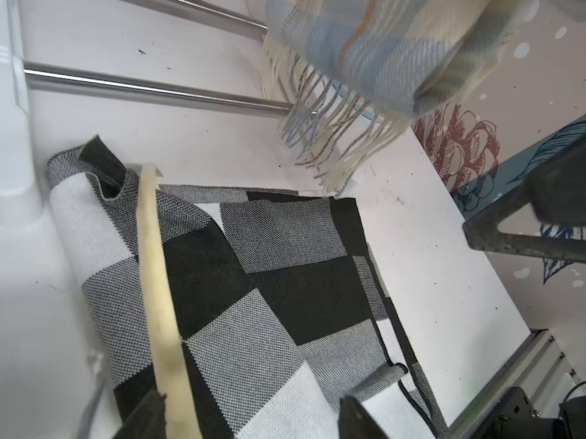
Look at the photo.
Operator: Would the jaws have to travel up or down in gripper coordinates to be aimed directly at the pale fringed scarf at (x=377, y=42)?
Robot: up
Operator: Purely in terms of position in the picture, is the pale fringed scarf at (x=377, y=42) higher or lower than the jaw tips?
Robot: higher
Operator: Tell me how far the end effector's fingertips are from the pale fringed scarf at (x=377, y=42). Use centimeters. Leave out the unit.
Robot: 26.3
